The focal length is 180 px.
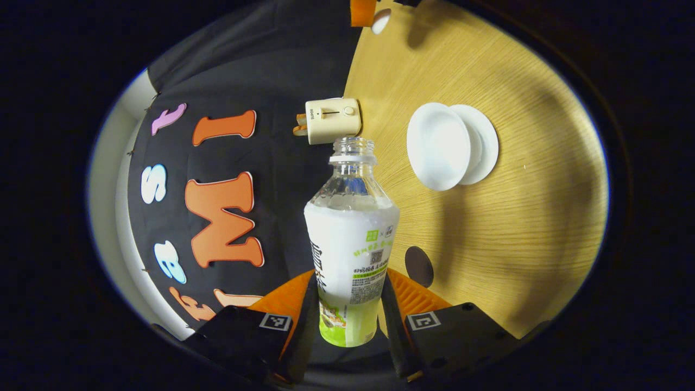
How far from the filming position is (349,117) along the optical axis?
44.5 centimetres

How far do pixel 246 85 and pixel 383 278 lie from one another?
1049mm

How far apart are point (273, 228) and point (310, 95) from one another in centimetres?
72.4

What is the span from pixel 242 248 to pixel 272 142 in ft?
1.635

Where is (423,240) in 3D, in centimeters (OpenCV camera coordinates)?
(14.2, 8.9, 29.5)

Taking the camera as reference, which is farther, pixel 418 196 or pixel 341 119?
pixel 341 119

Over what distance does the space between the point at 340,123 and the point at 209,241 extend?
0.672 metres

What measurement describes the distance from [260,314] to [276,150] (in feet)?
2.251

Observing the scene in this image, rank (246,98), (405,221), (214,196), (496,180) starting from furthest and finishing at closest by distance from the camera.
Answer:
(246,98) → (214,196) → (405,221) → (496,180)

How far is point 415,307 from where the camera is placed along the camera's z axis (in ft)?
0.275

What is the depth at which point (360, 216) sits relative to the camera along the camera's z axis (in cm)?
9.1

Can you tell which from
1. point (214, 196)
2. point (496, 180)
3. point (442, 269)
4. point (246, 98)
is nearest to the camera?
point (496, 180)

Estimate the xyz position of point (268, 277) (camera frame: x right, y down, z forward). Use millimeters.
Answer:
(-307, 350, 560)

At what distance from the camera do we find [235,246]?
1.749 ft

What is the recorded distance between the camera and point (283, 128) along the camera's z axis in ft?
2.165

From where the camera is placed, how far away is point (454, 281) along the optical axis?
20.6 centimetres

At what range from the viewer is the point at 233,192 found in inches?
21.98

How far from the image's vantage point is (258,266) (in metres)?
0.553

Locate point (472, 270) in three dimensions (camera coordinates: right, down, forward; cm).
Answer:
(17.0, 11.2, 17.3)

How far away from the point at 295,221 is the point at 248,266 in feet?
0.923

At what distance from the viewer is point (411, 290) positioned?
0.103 m

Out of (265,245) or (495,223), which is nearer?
(495,223)
